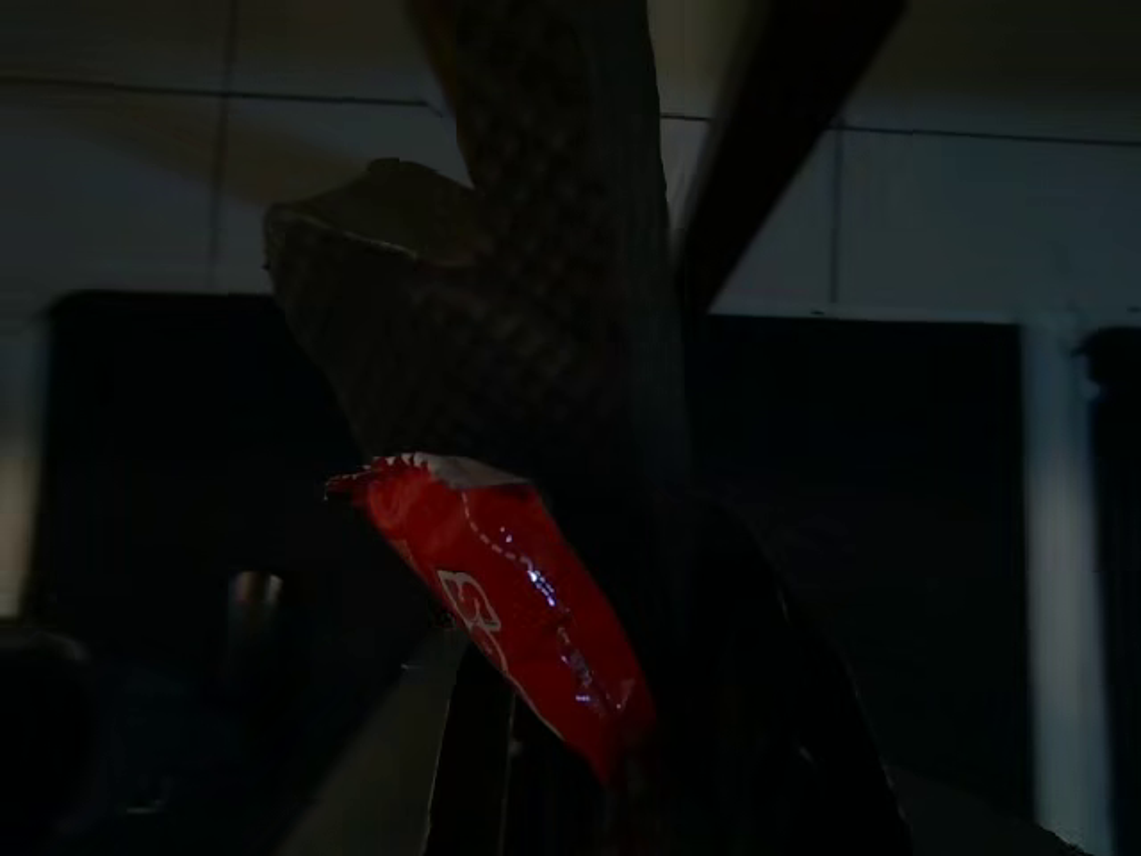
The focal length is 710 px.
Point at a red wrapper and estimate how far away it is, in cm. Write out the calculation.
Location: (517, 609)
Endpoints: (401, 455), (652, 729)
Apparent size = sqrt((652 - 401)**2 + (729 - 455)**2) = 372 px
Physical size ~ 3.2 cm
Distance from the camera = focal length * physical size / apparent size = 710 * 3.2 / 372 = 6.1 cm
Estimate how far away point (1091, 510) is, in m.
0.606
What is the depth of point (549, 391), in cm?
6.4
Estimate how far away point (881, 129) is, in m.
0.668
